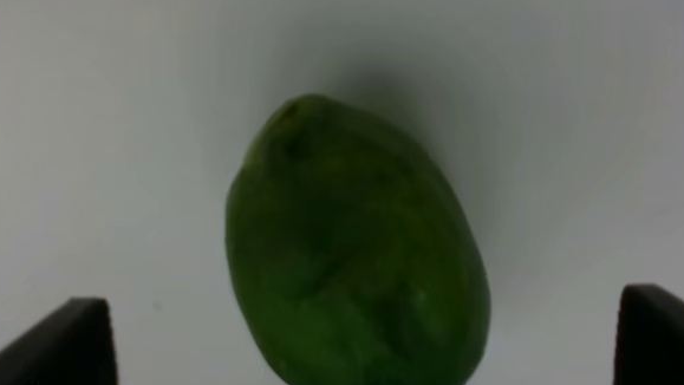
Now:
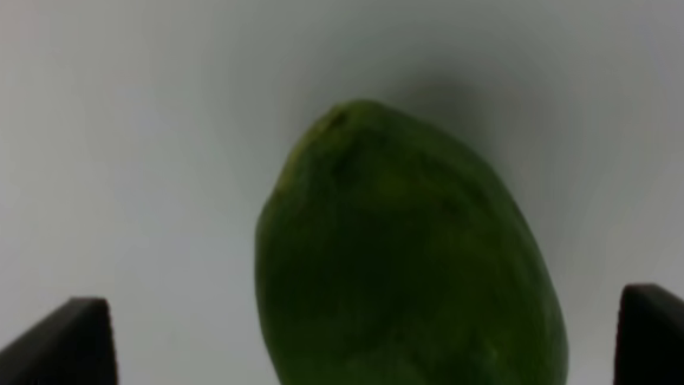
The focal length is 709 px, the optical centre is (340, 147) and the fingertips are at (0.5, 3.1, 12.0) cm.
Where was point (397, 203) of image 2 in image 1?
[337, 174]
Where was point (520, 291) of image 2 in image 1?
[441, 244]
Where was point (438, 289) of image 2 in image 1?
[372, 243]
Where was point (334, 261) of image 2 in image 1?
[287, 222]
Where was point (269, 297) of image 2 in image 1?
[236, 254]
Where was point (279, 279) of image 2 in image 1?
[243, 239]
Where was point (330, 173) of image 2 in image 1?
[283, 152]
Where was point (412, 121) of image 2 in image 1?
[350, 109]
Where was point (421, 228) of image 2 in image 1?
[356, 194]
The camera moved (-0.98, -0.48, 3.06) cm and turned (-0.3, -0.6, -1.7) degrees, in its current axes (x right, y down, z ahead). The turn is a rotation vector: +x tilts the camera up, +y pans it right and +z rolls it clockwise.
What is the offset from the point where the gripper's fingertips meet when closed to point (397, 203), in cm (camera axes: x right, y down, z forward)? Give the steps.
Same point in image 1: (337, 174)
Lens distortion: small
Without the rotation = (337, 174) rotated by (0.3, 0.6, 1.7) degrees = (344, 170)
Shift in x = 344 - 397 = -53 px
Pixels from centre = 344 - 340 = 4 px
Depth = (focal length * move right - pixels from centre * move ahead) / shift = (709 * (-0.98) - 4 * 3.06) / (-53) = (-694.82 - 12.24) / (-53) = -707.06 / (-53) = 13.3 cm
Right of the camera = (x - centre x) * depth / focal length = (397 - 340) * 13.3 / 709 = 1.1 cm
Down from the camera = (y - centre y) * depth / focal length = (203 - 147) * 13.3 / 709 = 1.1 cm
Offset = (right, down, depth) - fingertips = (1.1, 1.1, 13.3) - (0.5, 3.1, 12.0) = (0.6, -2.0, 1.3) cm
Between the fingers? no
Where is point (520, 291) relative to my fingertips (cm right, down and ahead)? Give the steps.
Same point in image 1: (441, 244)
Lens distortion: small
Without the rotation = (441, 244) rotated by (0.3, 0.6, 1.7) degrees = (446, 243)
Shift in x = 446 - 520 = -74 px
Pixels from centre = 446 - 340 = 106 px
Depth = (focal length * move right - pixels from centre * move ahead) / shift = (709 * (-0.98) - 106 * 3.06) / (-74) = (-694.82 - 324.36) / (-74) = -1019.18 / (-74) = 13.8 cm
Right of the camera = (x - centre x) * depth / focal length = (520 - 340) * 13.8 / 709 = 3.5 cm
Down from the camera = (y - centre y) * depth / focal length = (291 - 147) * 13.8 / 709 = 2.8 cm
Offset = (right, down, depth) - fingertips = (3.5, 2.8, 13.8) - (0.5, 3.1, 12.0) = (3.0, -0.3, 1.8) cm
Between the fingers? no
